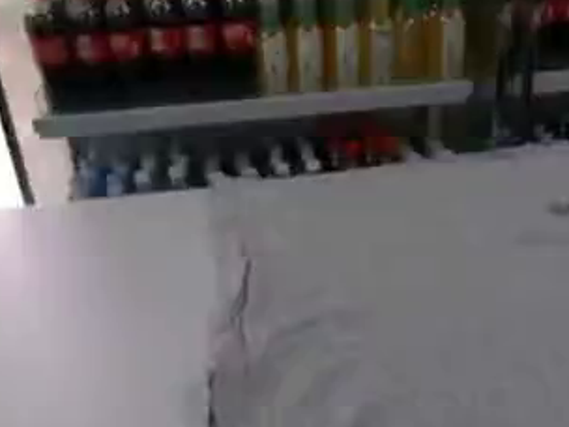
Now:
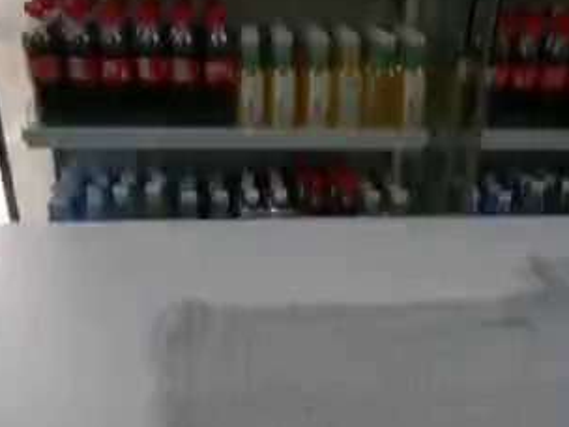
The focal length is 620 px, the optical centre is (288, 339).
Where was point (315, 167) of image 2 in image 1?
[348, 134]
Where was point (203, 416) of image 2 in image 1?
[283, 421]
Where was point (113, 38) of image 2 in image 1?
[120, 9]
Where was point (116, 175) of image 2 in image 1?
[137, 161]
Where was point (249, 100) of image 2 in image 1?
[272, 64]
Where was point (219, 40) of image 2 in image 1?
[235, 0]
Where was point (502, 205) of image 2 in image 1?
hidden
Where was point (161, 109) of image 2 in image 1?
[179, 83]
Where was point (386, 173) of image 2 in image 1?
[426, 132]
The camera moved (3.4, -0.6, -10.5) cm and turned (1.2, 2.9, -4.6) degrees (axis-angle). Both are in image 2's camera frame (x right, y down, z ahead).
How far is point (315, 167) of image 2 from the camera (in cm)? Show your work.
Same point in image 1: (348, 134)
Lens distortion: small
With the camera's turn undone = (348, 134) rotated by (-1.2, -2.9, 4.6) degrees = (332, 153)
Disparity in x = 332 − 315 = 17 px
Pixels from centre = 332 − 288 = 44 px
Depth = (focal length × move right − pixels from centre × move ahead) ÷ disparity = (620 × 3.4 − 44 × (-10.5)) ÷ 17 = (2108 − (-462)) ÷ 17 = 2570 ÷ 17 = 151.2 cm
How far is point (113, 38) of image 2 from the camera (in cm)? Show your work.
Same point in image 1: (120, 9)
Lens distortion: small
With the camera's turn undone = (120, 9) rotated by (-1.2, -2.9, 4.6) degrees = (115, 7)
Disparity in y = 7 − 38 = -31 px
Pixels from centre = 7 − 339 = -332 px
Depth = (focal length × move down − pixels from centre × move ahead) ÷ disparity = (620 × (-0.6) − (-332) × (-10.5)) ÷ (-31) = (-372 − 3486) ÷ (-31) = -3858 ÷ (-31) = 124.5 cm
